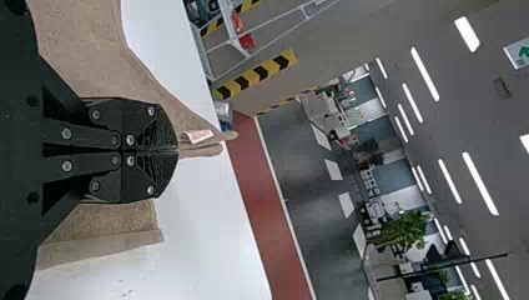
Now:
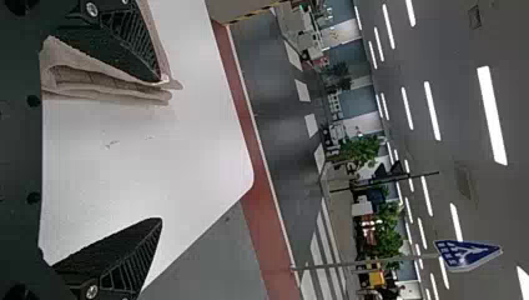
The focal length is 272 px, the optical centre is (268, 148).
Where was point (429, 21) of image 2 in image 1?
[454, 95]
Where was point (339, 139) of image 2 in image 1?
[379, 217]
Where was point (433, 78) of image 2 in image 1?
[471, 147]
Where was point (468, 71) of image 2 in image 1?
[510, 139]
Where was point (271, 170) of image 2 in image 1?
[306, 258]
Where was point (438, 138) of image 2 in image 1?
[494, 212]
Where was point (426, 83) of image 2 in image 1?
[464, 153]
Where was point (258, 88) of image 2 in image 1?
[288, 173]
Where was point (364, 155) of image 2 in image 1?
[410, 235]
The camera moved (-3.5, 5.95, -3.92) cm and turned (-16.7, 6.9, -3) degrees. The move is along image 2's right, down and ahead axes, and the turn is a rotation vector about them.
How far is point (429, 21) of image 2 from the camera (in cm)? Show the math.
In image 1: (454, 95)
Lens distortion: small
Without the rotation = (454, 95) rotated by (16.7, -6.9, 3) degrees = (429, 23)
Shift in y = 23 − 21 = 2 px, too small to triangulate
Estimated depth ≈ 473.8 cm
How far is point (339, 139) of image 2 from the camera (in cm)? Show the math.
In image 1: (379, 217)
Lens distortion: small
Without the rotation = (379, 217) rotated by (16.7, -6.9, 3) degrees = (338, 140)
Shift in x = 338 − 339 = -1 px, too small to triangulate
Estimated depth ≈ 951.1 cm
